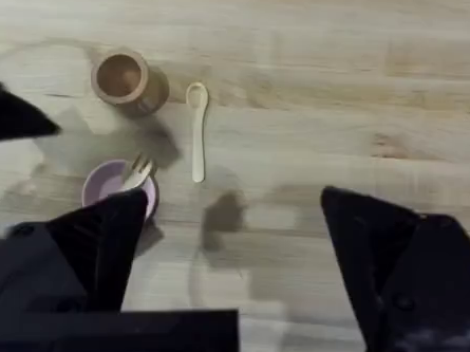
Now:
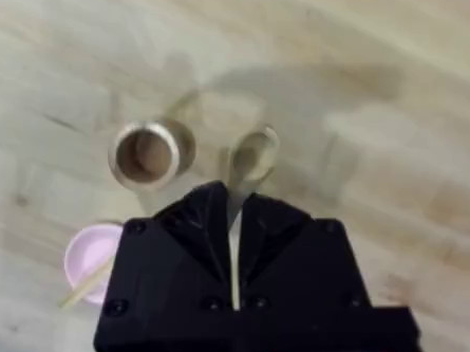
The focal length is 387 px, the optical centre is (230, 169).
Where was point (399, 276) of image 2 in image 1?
[386, 133]
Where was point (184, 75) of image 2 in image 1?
[144, 30]
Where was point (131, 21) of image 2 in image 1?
[95, 6]
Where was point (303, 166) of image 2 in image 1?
[261, 66]
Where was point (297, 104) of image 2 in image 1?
[238, 21]
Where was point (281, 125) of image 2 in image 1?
[231, 40]
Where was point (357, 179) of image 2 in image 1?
[311, 62]
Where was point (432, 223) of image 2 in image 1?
[394, 77]
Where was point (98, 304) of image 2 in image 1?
hidden
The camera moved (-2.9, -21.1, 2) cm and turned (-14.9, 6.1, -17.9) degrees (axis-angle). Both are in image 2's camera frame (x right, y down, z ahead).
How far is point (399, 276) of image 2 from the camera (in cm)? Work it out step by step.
Match in image 1: (386, 133)
Lens distortion: small
Without the rotation = (386, 133) rotated by (14.9, -6.1, 17.9) degrees = (365, 77)
Disparity in y = 77 - 276 = -199 px
Pixels from centre = 77 - 169 = -92 px
Depth = (focal length * move down - pixels from centre * move ahead) / disparity = (387 * (-21.1) - (-92) * 2) / (-199) = (-8165.7 - (-184)) / (-199) = -7981.7 / (-199) = 40.1 cm
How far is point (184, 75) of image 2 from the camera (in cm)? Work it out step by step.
Match in image 1: (144, 30)
Lens distortion: small
Without the rotation = (144, 30) rotated by (14.9, -6.1, 17.9) degrees = (157, -135)
Disparity in y = -135 - 75 = -210 px
Pixels from centre = -135 - 169 = -304 px
Depth = (focal length * move down - pixels from centre * move ahead) / disparity = (387 * (-21.1) - (-304) * 2) / (-210) = (-8165.7 - (-608)) / (-210) = -7557.7 / (-210) = 36.0 cm
